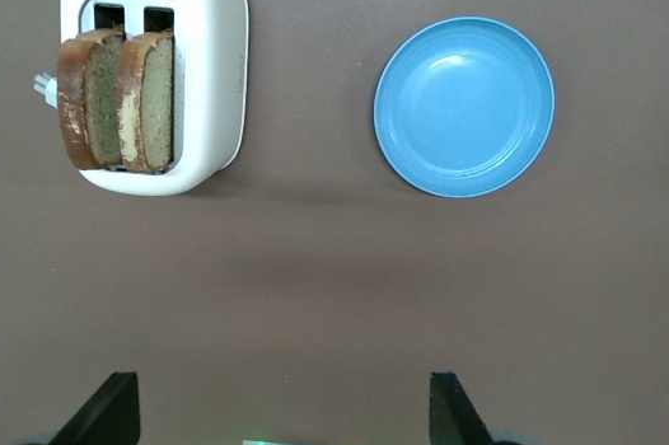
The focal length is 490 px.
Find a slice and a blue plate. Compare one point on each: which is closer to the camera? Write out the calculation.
Slice: pixel (144, 94), depth ≈ 35.7 cm
Blue plate: pixel (463, 98), depth ≈ 55.9 cm
Depths: 35.7 < 55.9
Closer to the camera: slice
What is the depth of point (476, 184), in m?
0.572
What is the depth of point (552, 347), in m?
0.636
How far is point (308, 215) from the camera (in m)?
0.606
